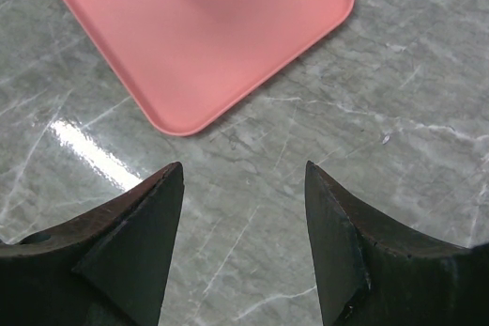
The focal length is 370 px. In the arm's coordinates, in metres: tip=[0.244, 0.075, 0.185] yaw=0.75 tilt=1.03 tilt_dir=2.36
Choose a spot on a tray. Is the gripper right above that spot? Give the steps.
Tray: at (192, 20)
Where the gripper would land: (265, 178)
Error right in the picture ≈ -0.067 m
Error up in the picture ≈ 0.146 m
Picture right, in the arm's axes = (cos(yaw), sin(yaw)) = (cos(0.75), sin(0.75)) = (0.732, 0.682)
Picture up, in the arm's axes = (-sin(yaw), cos(yaw)) = (-0.682, 0.732)
Move = error right · picture right + error up · picture up = -0.067 · (0.732, 0.682) + 0.146 · (-0.682, 0.732) = (-0.149, 0.061) m
Goal = tip + move = (0.244, 0.075) + (-0.149, 0.061) = (0.095, 0.136) m
Distance to move = √((-0.149)² + 0.061²) = 0.161 m
Lined up (within 0.02 m)? 0.161 ≥ 0.02, so no
